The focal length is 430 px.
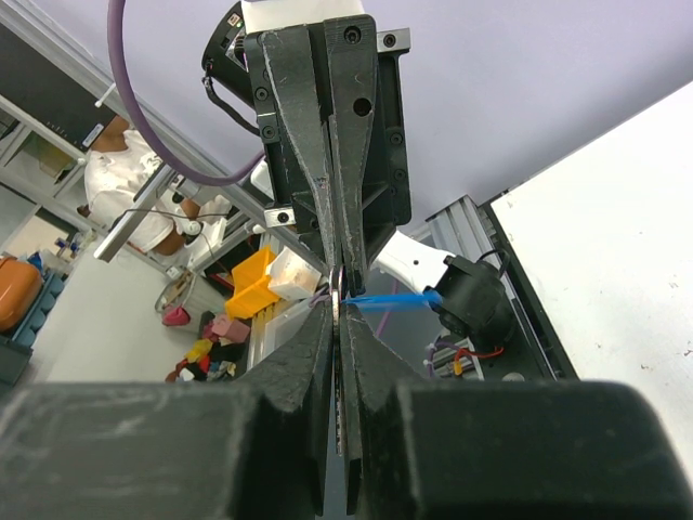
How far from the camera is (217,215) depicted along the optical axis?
1.453 m

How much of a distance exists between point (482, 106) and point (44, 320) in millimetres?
2373

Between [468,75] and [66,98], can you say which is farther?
[66,98]

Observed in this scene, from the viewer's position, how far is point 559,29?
60.3cm

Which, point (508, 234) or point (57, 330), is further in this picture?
point (57, 330)

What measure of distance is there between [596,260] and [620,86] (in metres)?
0.312

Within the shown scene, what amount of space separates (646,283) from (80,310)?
8.525ft

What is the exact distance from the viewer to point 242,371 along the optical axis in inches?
94.81

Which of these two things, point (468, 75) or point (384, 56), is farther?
point (468, 75)

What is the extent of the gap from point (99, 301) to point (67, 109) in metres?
2.037

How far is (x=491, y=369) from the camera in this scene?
56.3 cm

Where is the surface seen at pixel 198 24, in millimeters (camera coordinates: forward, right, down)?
(563, -194, -312)

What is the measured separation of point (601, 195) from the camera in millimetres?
609

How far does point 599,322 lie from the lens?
20.16 inches

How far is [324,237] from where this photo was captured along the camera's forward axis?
0.161 m

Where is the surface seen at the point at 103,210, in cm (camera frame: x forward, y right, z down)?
(148.6, -84.6, -16.8)

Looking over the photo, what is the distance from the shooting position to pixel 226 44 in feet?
0.844
